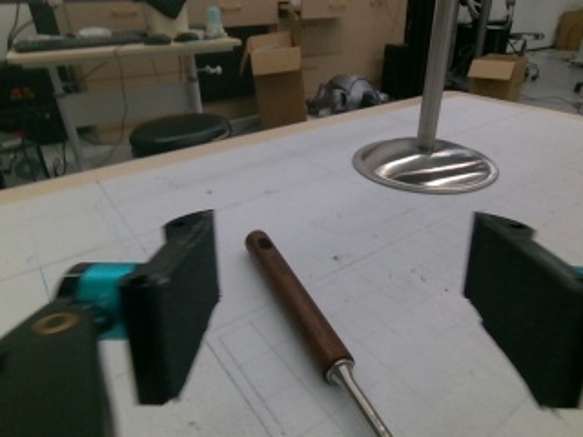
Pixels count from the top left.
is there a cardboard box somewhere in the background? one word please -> yes
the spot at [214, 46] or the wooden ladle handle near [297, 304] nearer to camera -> wooden ladle handle near [297, 304]
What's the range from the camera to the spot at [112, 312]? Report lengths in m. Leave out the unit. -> 0.07
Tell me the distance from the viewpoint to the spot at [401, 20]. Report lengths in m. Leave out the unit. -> 2.97
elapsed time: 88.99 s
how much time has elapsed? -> 88.99 s have elapsed.
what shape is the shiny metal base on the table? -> it's round, like a flat disc.
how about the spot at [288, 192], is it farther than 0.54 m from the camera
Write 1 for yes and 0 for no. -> 0
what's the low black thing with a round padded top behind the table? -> a stool
